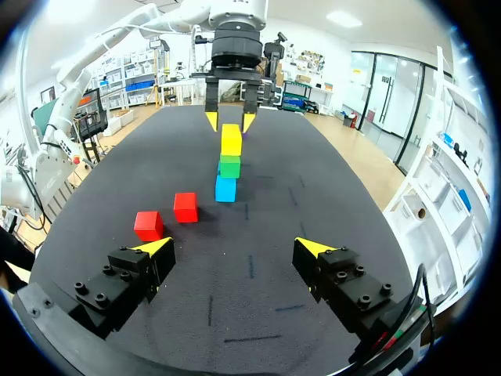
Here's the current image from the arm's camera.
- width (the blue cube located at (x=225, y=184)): 30 millimeters
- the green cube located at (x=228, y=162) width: 29 millimeters
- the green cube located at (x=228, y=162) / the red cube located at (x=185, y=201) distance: 84 millimeters
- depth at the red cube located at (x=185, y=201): 214 millimeters
